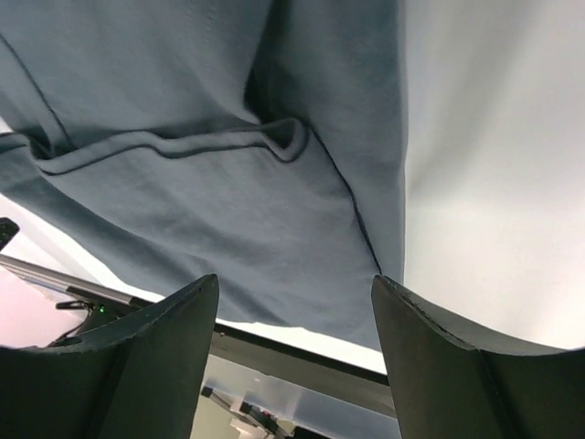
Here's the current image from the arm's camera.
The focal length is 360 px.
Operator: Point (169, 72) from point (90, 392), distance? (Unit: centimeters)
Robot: approx. 12.8 cm
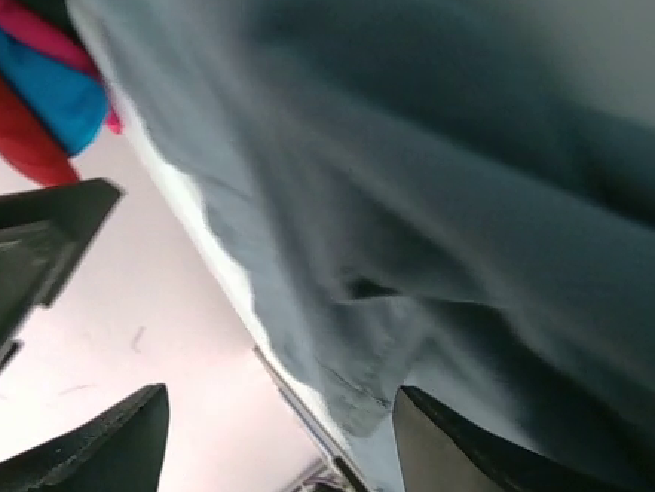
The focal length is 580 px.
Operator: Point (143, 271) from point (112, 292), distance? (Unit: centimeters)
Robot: approx. 4.2 cm
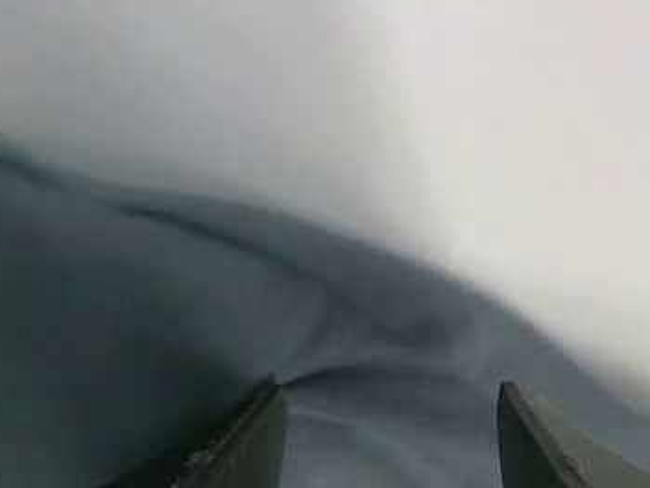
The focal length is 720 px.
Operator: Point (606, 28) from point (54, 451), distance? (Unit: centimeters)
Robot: approx. 13.7 cm
